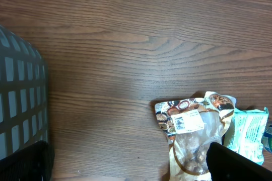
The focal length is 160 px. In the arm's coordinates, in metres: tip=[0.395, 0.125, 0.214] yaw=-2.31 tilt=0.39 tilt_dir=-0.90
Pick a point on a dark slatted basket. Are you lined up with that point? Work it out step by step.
Dark slatted basket: pixel (18, 71)
Spot straight below the gripper: (121, 100)
Gap right in the picture ≈ -0.122 m
Gap up in the picture ≈ 0.050 m
Picture right, in the arm's axes = (cos(yaw), sin(yaw)) = (cos(-2.31), sin(-2.31)) = (-0.674, -0.739)
Picture up, in the arm's axes = (-sin(yaw), cos(yaw)) = (0.739, -0.674)
Move = gap right × picture right + gap up × picture up = -0.122 × (-0.674, -0.739) + 0.050 × (0.739, -0.674) = (0.119, 0.056) m
Target = tip + move = (0.395, 0.125) + (0.119, 0.056) = (0.514, 0.181) m
Length of the move = √(0.119² + 0.056²) = 0.132 m
Lined up (within 0.02 m)? 0.132 ≥ 0.02, so no
